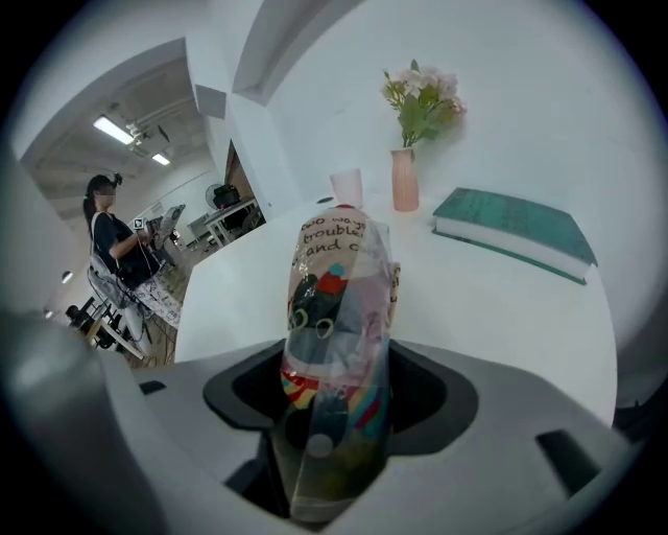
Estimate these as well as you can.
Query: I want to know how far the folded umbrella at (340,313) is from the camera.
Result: roughly 3 in
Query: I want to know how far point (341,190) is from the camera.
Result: roughly 14 in
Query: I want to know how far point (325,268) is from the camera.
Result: roughly 3 in
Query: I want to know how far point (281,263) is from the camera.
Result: roughly 11 in
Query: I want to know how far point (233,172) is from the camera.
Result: roughly 99 in
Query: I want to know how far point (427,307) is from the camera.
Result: roughly 6 in
